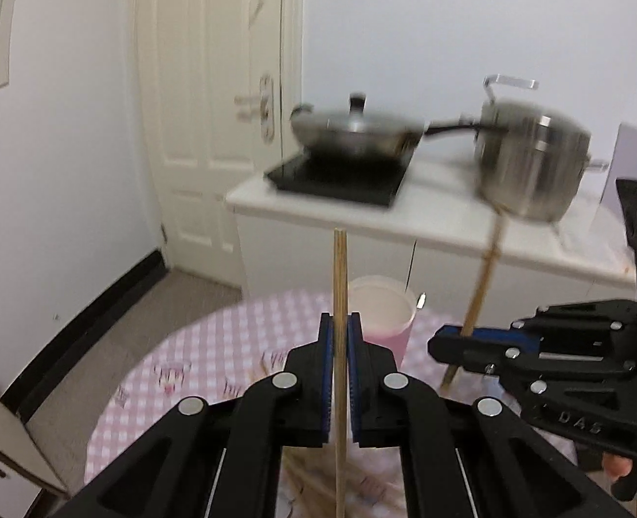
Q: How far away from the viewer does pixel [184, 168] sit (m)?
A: 1.29
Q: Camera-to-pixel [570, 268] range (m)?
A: 0.41
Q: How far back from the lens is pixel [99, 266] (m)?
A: 1.30
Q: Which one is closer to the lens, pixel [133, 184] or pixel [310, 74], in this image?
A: pixel [310, 74]
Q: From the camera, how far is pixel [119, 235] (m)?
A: 1.40
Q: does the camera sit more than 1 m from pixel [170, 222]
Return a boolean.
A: true
